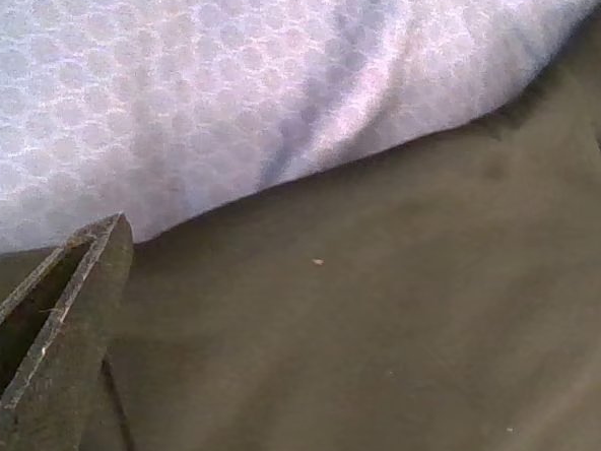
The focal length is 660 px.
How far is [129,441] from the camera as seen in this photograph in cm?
16.0

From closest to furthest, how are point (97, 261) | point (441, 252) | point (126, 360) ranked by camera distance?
point (97, 261) → point (126, 360) → point (441, 252)

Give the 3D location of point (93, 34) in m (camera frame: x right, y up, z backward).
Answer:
(-0.052, 0.048, -0.171)

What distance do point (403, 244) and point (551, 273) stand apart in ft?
0.233

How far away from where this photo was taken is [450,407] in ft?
0.730

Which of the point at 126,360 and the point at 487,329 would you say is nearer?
the point at 126,360

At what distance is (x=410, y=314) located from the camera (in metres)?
0.211

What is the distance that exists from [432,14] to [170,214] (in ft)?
0.351

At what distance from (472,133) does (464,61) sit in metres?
0.030

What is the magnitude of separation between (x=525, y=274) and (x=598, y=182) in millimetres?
45

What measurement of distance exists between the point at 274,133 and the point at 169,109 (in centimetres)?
3.1

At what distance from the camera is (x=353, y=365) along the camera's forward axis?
0.662 feet

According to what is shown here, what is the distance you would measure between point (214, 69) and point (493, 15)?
0.103 m

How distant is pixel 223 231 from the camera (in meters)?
0.173

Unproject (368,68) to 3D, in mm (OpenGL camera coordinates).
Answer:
(21, 47, -201)

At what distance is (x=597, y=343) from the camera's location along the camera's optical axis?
25.5 cm

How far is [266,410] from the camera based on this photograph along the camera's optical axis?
0.598 ft

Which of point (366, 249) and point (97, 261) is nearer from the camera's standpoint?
point (97, 261)

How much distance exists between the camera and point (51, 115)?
16.7 centimetres

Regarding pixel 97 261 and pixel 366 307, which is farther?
pixel 366 307

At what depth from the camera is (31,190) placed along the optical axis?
165 mm

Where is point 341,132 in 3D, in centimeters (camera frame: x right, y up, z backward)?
(1.2, 2.7, -19.7)

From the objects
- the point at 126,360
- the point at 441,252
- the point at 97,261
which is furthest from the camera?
the point at 441,252
